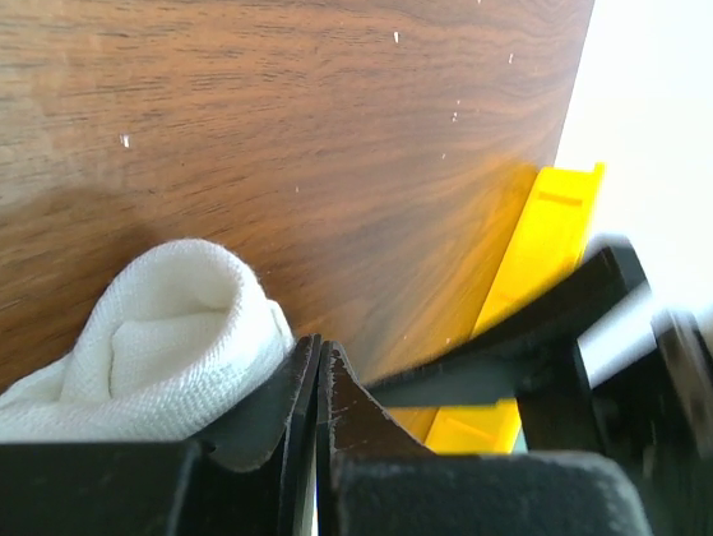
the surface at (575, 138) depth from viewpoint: 65.3 centimetres
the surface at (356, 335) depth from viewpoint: 21.0 centimetres
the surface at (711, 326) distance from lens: 15.5 centimetres
